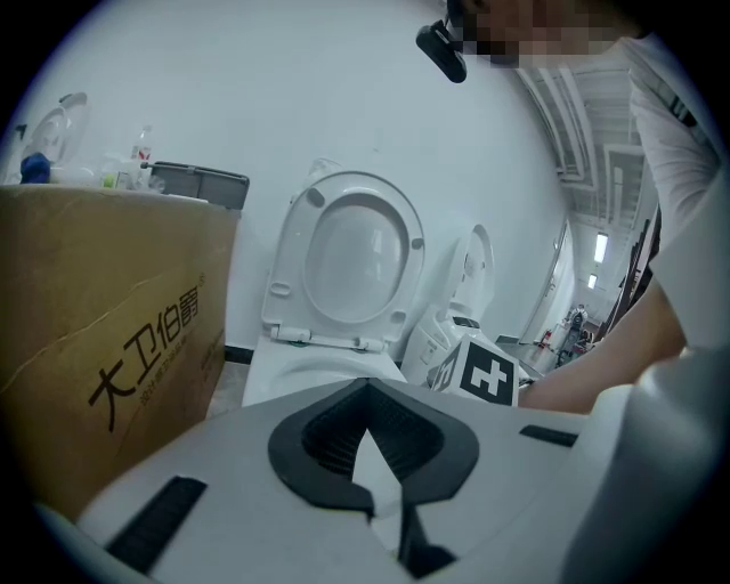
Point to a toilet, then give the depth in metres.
column 342, row 274, 0.384 m
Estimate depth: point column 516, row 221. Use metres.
1.010 m
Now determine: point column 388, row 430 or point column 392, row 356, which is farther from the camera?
Point column 392, row 356
